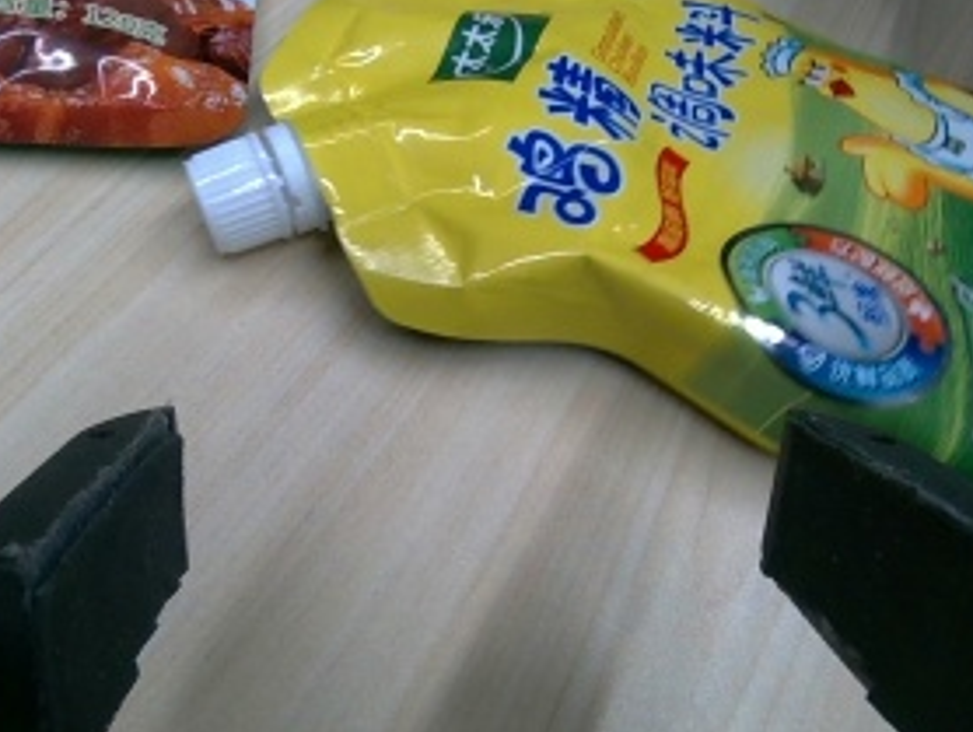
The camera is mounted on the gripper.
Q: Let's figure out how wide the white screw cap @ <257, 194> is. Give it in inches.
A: It's about 0.8 inches across.
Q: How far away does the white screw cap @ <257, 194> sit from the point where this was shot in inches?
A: Its depth is about 5.7 inches.
